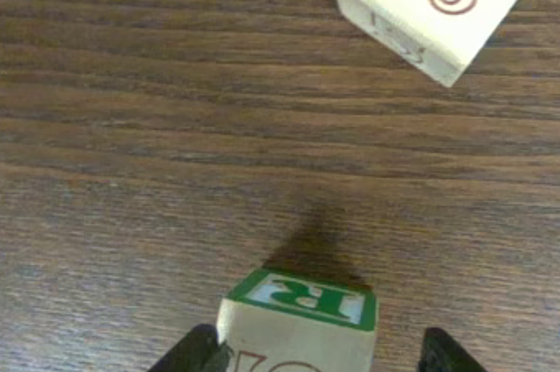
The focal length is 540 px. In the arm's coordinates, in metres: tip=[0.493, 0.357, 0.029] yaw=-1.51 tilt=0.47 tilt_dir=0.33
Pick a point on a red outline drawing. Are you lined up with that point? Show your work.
Red outline drawing: at (261, 358)
Spot straight below the gripper: (318, 347)
Gap right in the picture ≈ -0.010 m
Gap up in the picture ≈ -0.002 m
Picture right, in the arm's axes = (cos(yaw), sin(yaw)) = (cos(-1.51), sin(-1.51)) = (0.061, -0.998)
Picture up, in the arm's axes = (-sin(yaw), cos(yaw)) = (0.998, 0.061)
Move = gap right × picture right + gap up × picture up = -0.010 × (0.061, -0.998) + (-0.002) × (0.998, 0.061) = (-0.003, 0.010) m
Target = tip + move = (0.493, 0.357) + (-0.003, 0.010) = (0.490, 0.367) m
Length of the move = √((-0.003)² + 0.010²) = 0.010 m
Lined up (within 0.02 m)? 0.010 < 0.02, so yes
